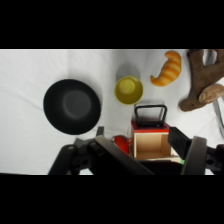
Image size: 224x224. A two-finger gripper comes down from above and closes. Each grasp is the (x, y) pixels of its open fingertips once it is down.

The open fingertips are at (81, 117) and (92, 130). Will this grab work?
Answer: Yes

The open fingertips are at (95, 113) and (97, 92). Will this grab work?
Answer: No

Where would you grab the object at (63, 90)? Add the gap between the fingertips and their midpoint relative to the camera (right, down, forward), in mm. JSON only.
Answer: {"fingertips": [[85, 103], [107, 103]], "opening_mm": 71, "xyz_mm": [-51, -32, 393]}

